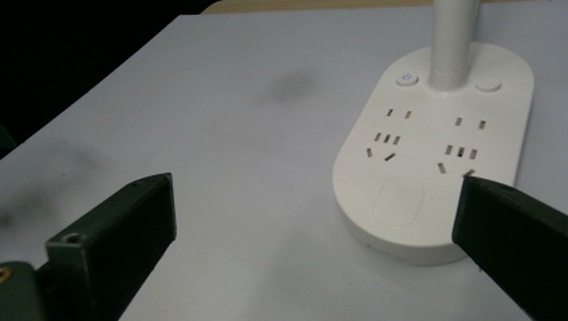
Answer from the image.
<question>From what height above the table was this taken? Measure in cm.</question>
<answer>~18.5 cm</answer>
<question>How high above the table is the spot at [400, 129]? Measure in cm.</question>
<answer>~2.9 cm</answer>
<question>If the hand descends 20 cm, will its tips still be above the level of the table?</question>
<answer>no</answer>
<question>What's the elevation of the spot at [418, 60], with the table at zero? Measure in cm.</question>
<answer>~2.9 cm</answer>
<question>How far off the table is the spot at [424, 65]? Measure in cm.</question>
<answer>~2.9 cm</answer>
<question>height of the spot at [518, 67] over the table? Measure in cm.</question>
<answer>~2.8 cm</answer>
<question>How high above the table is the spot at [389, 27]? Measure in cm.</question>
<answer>~0.0 cm</answer>
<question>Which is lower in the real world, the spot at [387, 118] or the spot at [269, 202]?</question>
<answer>the spot at [269, 202]</answer>
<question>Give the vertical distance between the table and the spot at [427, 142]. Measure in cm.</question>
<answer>~3.0 cm</answer>
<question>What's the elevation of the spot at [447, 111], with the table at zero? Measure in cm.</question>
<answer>~3.0 cm</answer>
